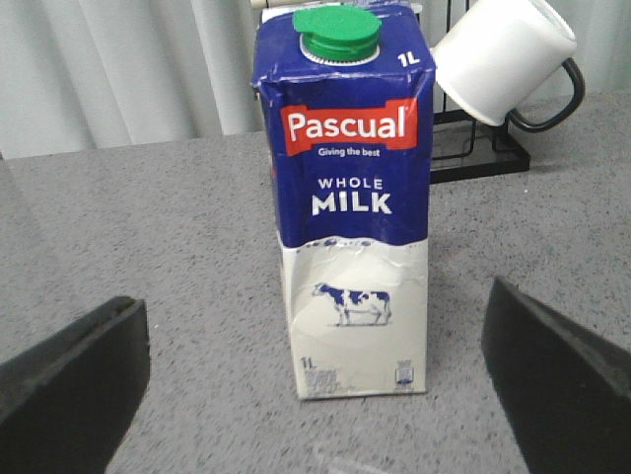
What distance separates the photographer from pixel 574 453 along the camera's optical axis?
74mm

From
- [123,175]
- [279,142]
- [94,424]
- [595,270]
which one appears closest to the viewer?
[94,424]

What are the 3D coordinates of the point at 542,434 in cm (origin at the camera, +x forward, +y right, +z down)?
(8.2, 3.8, 3.7)

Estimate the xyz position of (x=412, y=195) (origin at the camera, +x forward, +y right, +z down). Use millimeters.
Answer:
(207, 41, -9)

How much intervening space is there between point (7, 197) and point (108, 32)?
0.728ft

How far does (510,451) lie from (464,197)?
0.240 metres

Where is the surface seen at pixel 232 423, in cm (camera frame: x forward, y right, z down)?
(28.3, -4.9, 12.1)

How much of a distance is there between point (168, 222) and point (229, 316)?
0.157m

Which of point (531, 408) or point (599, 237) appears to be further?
point (599, 237)

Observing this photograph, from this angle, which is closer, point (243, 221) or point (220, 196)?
point (243, 221)

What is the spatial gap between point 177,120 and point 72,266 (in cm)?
26.0

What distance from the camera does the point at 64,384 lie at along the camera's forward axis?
0.069m

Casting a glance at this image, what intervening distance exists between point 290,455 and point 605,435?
22.4 centimetres

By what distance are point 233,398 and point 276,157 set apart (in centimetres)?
16.9

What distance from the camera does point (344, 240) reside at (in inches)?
8.83

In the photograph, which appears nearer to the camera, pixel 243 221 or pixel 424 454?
pixel 424 454

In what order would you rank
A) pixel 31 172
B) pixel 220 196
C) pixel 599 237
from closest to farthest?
pixel 599 237 < pixel 220 196 < pixel 31 172

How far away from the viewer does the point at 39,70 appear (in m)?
0.591

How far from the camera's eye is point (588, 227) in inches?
15.18

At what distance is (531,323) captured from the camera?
87mm

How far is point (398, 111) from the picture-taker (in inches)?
7.44

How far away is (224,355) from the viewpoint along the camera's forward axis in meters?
0.325

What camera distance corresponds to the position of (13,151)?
25.68 inches
